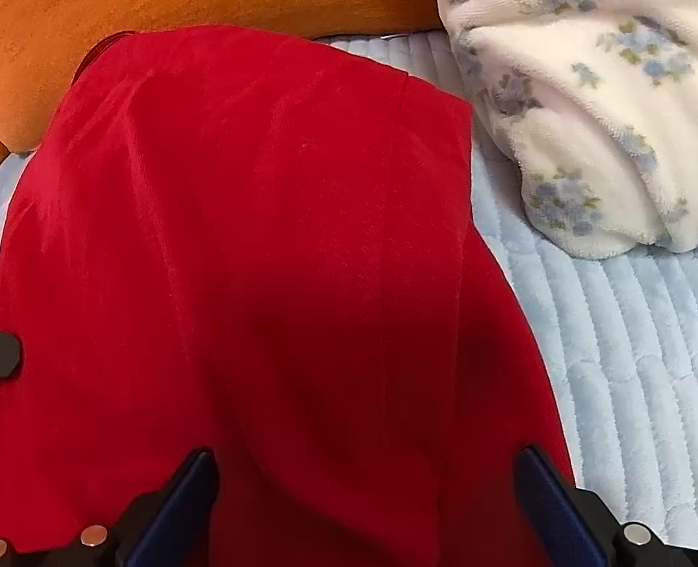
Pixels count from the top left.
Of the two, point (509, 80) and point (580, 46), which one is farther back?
Point (509, 80)
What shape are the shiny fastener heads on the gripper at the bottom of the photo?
Round
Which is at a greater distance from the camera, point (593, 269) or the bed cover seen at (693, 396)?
Point (593, 269)
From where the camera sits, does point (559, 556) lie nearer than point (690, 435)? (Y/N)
Y
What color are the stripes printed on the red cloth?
It has no stripes; it's plain red
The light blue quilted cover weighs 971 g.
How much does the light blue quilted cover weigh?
971 g
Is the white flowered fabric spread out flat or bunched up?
The white flowered fabric is bunched up.
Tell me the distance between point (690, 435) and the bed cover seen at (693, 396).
0.7 in
